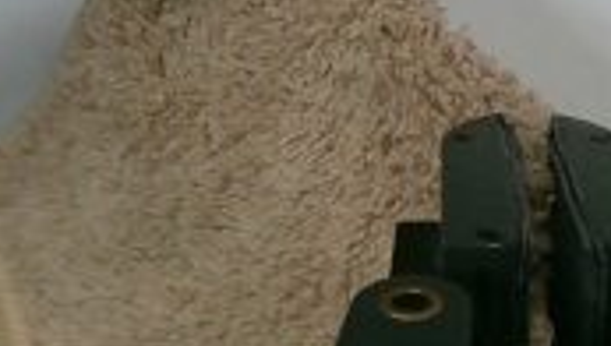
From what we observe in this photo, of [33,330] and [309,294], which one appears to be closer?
[309,294]

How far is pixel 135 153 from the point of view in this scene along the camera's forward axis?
185 millimetres

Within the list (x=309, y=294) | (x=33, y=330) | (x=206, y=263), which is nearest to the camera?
(x=309, y=294)

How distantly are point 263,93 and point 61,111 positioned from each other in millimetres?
69

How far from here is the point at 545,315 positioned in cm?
9.2

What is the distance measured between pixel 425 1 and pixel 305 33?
26mm

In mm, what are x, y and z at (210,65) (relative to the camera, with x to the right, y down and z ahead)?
(-20, -23, 171)

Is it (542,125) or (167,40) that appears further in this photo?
(167,40)

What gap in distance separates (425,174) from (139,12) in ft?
0.28

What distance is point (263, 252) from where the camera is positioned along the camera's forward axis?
15.2cm

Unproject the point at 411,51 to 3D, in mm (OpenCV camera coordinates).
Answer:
(18, -21, 132)

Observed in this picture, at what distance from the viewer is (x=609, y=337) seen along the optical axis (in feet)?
0.24

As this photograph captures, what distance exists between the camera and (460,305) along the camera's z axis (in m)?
0.07

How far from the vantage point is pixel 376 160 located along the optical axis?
0.13 m

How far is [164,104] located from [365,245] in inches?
2.65

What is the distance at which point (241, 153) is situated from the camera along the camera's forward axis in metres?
0.16

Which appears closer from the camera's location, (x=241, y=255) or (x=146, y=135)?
(x=241, y=255)

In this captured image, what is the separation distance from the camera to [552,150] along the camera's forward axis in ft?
0.33

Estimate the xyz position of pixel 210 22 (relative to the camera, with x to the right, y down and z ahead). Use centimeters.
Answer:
(-2.0, -3.2, 17.0)

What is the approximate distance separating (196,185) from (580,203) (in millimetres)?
103

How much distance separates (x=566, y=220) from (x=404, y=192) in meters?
0.05

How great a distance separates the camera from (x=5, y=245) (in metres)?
0.21

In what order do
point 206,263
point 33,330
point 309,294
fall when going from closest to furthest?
point 309,294, point 206,263, point 33,330
